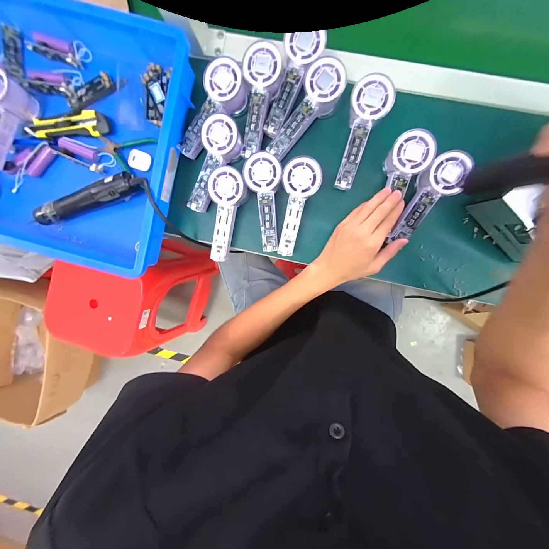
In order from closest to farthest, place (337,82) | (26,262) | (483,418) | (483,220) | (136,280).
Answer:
1. (483,418)
2. (337,82)
3. (483,220)
4. (136,280)
5. (26,262)

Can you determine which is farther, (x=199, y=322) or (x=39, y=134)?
(x=199, y=322)

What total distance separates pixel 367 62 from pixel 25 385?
1998 mm

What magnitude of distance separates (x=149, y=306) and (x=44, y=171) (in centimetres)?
42.9

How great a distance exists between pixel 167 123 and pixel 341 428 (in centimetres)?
43.7

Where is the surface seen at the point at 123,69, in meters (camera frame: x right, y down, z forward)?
(-0.253, -0.343, 0.405)

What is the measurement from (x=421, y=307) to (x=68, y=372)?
169.6 cm

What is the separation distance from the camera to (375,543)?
5.36 inches

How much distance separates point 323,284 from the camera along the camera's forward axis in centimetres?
38.8

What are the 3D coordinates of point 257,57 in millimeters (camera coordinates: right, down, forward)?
(-24, -310, 345)

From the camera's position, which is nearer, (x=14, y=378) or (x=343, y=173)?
(x=343, y=173)

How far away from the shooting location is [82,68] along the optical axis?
0.42 meters

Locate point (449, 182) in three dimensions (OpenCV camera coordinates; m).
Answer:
(0.247, -0.130, 0.341)

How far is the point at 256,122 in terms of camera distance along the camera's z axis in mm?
374

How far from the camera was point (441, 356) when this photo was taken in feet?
3.68

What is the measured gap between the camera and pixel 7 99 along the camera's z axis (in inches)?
15.82

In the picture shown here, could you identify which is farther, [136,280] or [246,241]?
[136,280]

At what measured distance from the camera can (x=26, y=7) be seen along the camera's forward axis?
0.40m

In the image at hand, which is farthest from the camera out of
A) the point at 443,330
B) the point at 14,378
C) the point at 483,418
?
the point at 14,378

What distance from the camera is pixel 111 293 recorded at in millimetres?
745

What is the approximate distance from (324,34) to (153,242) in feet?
1.28

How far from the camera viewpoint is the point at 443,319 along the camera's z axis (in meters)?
1.14

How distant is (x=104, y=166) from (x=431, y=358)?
1.39 metres
